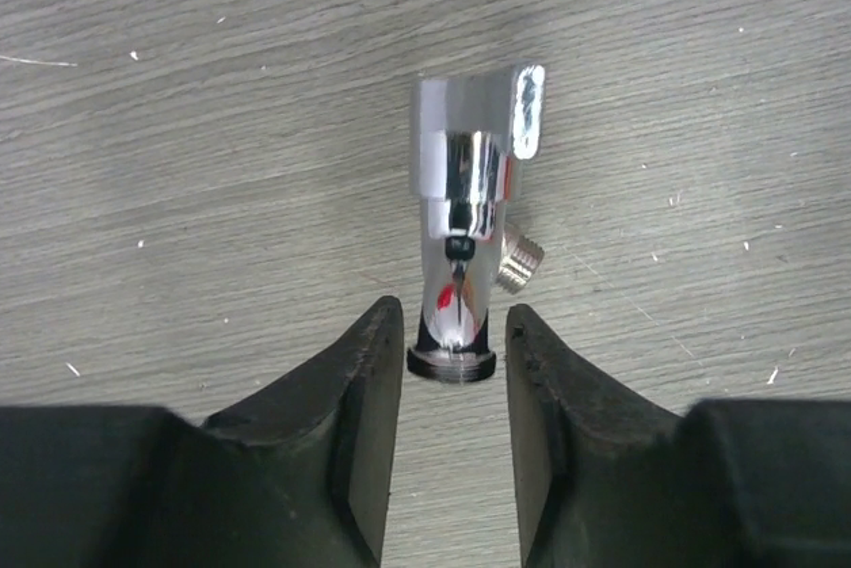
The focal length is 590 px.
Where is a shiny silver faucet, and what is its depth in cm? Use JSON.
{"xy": [477, 113], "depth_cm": 13.1}
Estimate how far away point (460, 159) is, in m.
0.133
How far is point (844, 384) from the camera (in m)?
0.234
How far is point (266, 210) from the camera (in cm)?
22.8
